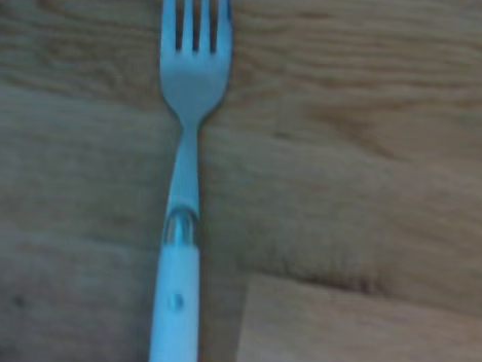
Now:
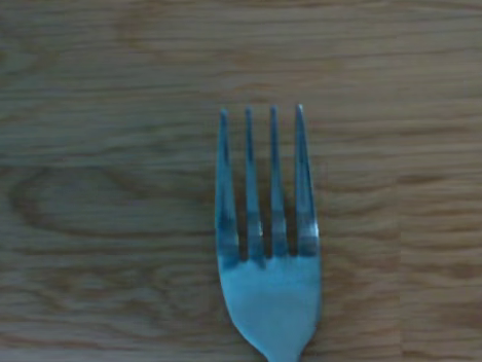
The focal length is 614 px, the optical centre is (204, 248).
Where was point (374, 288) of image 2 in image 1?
[265, 87]
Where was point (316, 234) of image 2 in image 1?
[231, 42]
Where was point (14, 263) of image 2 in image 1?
[25, 31]
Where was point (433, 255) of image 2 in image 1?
[312, 70]
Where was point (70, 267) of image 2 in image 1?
[61, 40]
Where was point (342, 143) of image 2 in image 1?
out of view
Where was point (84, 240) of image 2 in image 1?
[74, 23]
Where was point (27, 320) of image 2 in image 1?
[27, 69]
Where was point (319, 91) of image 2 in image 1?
out of view
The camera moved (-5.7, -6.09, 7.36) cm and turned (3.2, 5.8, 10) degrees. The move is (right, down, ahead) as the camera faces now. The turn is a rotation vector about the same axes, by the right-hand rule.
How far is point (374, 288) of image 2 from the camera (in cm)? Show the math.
Match in image 1: (265, 87)
Lens distortion: small
Corrected for the turn = (265, 87) rotated by (-3.2, -5.8, -10) degrees = (177, 121)
Disparity in x = 177 − 374 = -197 px
Pixels from centre = 177 − 204 = -27 px
Depth = (focal length × move right − pixels from centre × move ahead) ÷ disparity = (614 × (-5.7) − (-27) × 7.36) ÷ (-197) = (-3499.8 − (-198.72)) ÷ (-197) = -3301.08 ÷ (-197) = 16.8 cm
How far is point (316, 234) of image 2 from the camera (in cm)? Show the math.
Match in image 1: (231, 42)
Lens distortion: small
Corrected for the turn = (231, 42) rotated by (-3.2, -5.8, -10) degrees = (136, 83)
Disparity in x = 136 − 316 = -180 px
Pixels from centre = 136 − 204 = -68 px
Depth = (focal length × move right − pixels from centre × move ahead) ÷ disparity = (614 × (-5.7) − (-68) × 7.36) ÷ (-180) = (-3499.8 − (-500.48)) ÷ (-180) = -2999.32 ÷ (-180) = 16.7 cm
